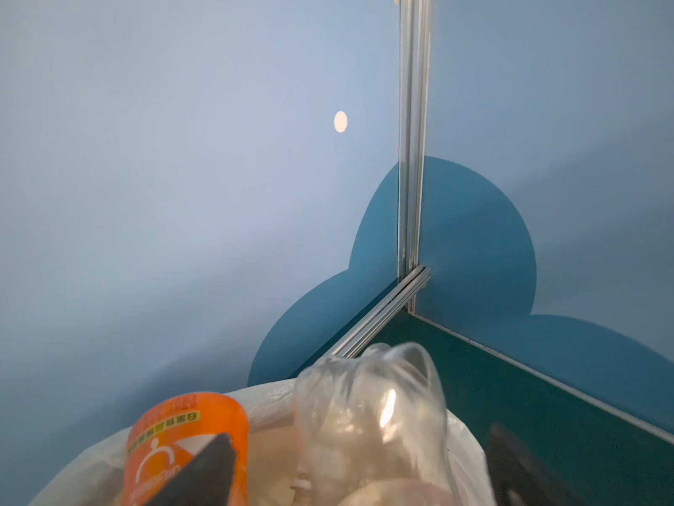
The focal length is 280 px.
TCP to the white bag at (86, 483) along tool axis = 24 millimetres.
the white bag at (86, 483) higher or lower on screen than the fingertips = Lower.
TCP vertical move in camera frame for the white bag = Down.
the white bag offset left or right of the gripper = Left: 147 millimetres.
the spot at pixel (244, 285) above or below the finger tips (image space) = Above.
